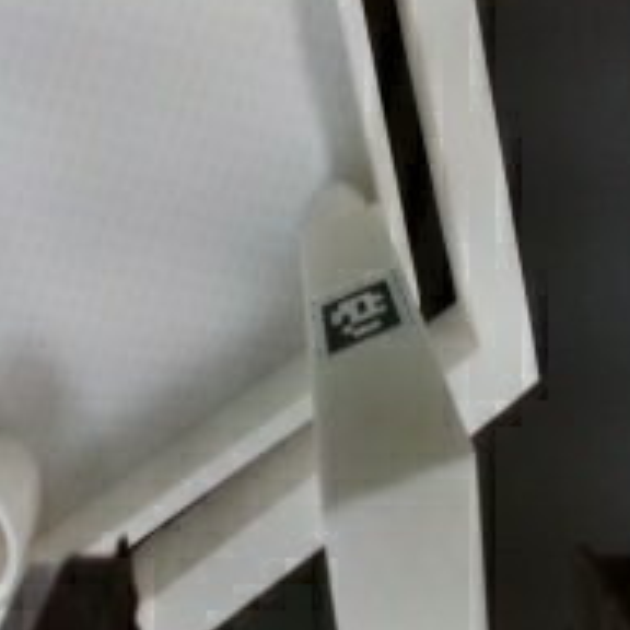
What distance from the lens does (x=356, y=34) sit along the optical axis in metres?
0.19

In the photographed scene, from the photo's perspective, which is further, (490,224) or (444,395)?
(490,224)

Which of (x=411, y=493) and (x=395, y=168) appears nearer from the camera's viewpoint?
(x=411, y=493)

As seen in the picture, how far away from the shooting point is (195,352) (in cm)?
22.9

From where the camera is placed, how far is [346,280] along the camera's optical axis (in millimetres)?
161

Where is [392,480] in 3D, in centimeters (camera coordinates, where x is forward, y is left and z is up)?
(10.1, -1.5, -1.8)

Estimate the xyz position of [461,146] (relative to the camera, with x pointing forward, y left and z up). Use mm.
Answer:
(193, -54, 35)

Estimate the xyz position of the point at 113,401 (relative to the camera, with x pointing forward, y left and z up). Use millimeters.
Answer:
(232, 90, -22)

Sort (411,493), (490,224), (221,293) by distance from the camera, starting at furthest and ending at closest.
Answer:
(221,293) → (490,224) → (411,493)

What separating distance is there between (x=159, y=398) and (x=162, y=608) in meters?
0.05

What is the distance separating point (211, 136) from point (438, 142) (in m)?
0.09

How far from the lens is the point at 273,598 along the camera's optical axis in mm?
265

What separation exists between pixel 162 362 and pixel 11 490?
2.65 inches

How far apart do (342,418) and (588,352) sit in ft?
0.59

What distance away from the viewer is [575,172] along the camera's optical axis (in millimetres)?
228

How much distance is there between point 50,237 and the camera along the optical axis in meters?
0.21

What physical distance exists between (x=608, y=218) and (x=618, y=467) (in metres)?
0.08

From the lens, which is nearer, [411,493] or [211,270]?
[411,493]

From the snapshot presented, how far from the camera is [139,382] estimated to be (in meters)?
0.23

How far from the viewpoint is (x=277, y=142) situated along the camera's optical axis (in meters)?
0.21

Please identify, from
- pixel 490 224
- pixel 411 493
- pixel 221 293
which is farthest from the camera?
pixel 221 293

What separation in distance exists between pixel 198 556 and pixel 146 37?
0.402 ft

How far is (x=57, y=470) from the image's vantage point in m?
0.24
